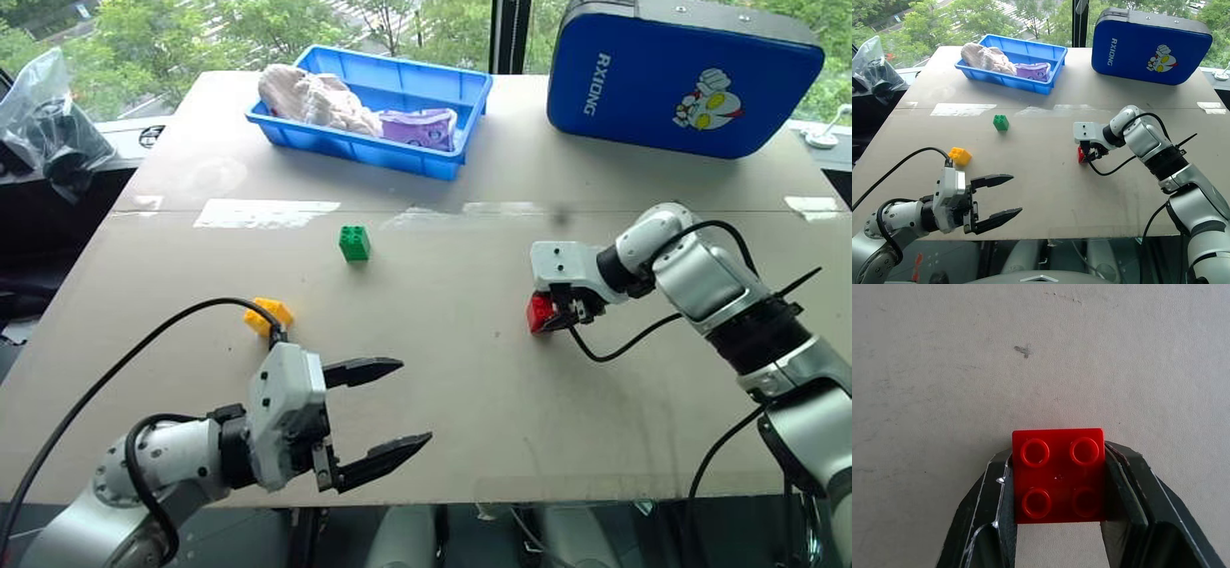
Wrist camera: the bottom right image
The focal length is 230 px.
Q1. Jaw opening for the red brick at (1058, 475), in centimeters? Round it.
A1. 3cm

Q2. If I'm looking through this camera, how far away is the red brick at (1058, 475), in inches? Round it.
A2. 3in

